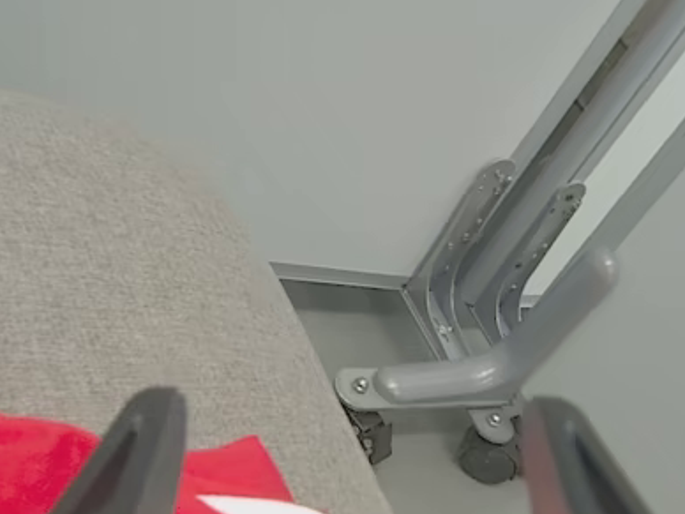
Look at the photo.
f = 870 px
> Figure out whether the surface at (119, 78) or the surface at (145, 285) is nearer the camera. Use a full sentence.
Comparing the surface at (145, 285) with the surface at (119, 78), the nearer to the camera is the surface at (145, 285).
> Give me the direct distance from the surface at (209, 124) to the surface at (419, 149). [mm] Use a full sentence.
The actual distance between the surface at (209, 124) and the surface at (419, 149) is close to 197 mm.
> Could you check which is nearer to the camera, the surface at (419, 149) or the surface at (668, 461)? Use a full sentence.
Of the two, the surface at (419, 149) and the surface at (668, 461), the one nearest the camera is the surface at (668, 461).
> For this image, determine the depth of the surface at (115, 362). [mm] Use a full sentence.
In this image, the depth of the surface at (115, 362) is roughly 254 mm.
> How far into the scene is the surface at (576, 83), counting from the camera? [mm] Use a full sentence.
Measured from the camera, the surface at (576, 83) is 788 mm away.
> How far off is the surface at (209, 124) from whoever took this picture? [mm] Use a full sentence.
The z-distance from the camera to the surface at (209, 124) is 689 mm.
